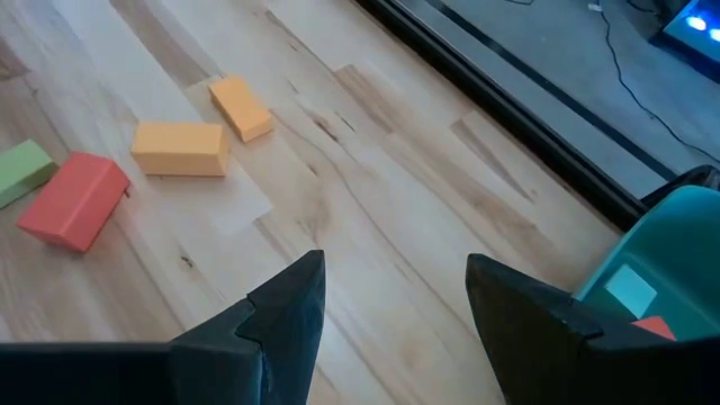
Prompt: In a mirror-image copy of the picture, is the red block located at column 65, row 215 farther left than the orange block located at column 239, row 102?
Response: no

Prompt: Setting something down next to the orange block located at column 239, row 102 but not between the orange block located at column 239, row 102 and the red block located at column 65, row 215, which side of the orange block located at column 239, row 102 should it go, right or left?
Response: right

Prompt: With the picture turned half a revolution, where would the green block located at column 28, row 168 lie relative to the gripper, right or left?
Response: right

Prompt: Where would the green block located at column 28, row 168 land, top or bottom, once the image is given a quarter-turn counterclockwise?
Response: bottom

